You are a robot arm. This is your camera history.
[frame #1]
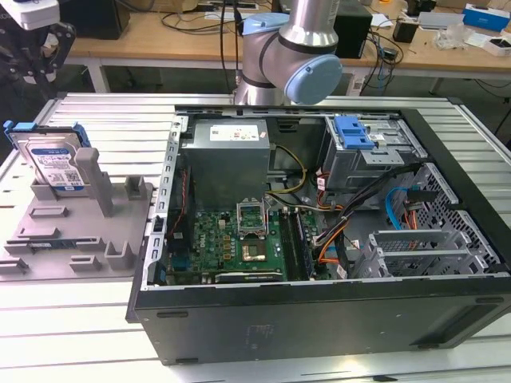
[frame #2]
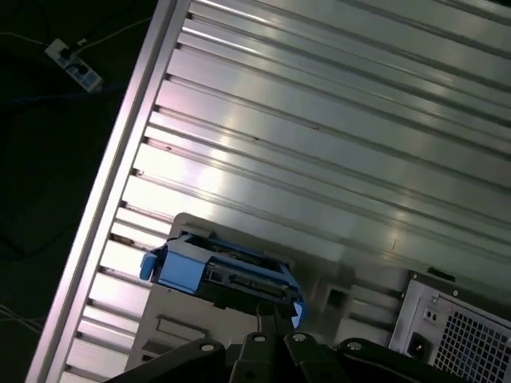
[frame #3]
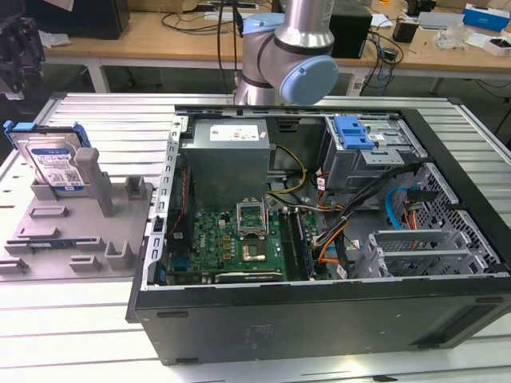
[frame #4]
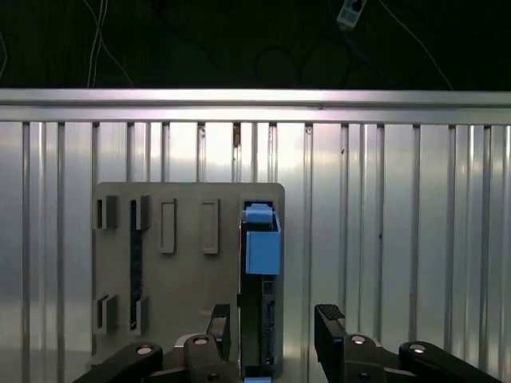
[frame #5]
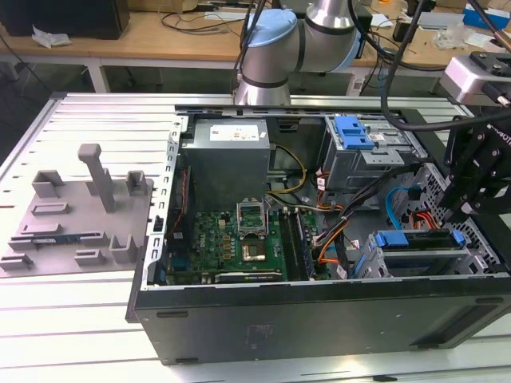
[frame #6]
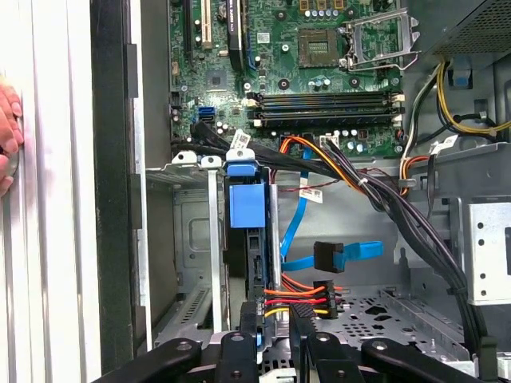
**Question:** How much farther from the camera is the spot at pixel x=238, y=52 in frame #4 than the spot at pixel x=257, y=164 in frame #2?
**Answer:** 81.0 centimeters

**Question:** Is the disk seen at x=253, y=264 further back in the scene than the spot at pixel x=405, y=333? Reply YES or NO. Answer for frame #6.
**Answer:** NO

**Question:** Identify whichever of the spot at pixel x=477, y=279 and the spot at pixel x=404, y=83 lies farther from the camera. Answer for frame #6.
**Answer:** The spot at pixel x=404, y=83

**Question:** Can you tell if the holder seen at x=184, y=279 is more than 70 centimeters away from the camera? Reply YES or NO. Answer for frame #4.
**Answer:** NO

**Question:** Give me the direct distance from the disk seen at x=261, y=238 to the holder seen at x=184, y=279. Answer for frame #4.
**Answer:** 18.4 centimeters

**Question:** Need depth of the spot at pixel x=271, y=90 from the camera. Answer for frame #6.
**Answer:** 33.7 centimeters

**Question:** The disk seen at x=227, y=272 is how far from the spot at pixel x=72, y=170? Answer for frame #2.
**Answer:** 118.9 centimeters

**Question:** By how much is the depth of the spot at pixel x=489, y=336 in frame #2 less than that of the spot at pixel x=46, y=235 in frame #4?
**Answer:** 10.5 centimeters

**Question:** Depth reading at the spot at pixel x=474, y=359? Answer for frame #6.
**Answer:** 18.6 centimeters

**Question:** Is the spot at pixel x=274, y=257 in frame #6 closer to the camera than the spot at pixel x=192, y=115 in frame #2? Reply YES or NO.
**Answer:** YES

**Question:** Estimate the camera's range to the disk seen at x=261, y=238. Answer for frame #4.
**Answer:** 19.3 centimeters

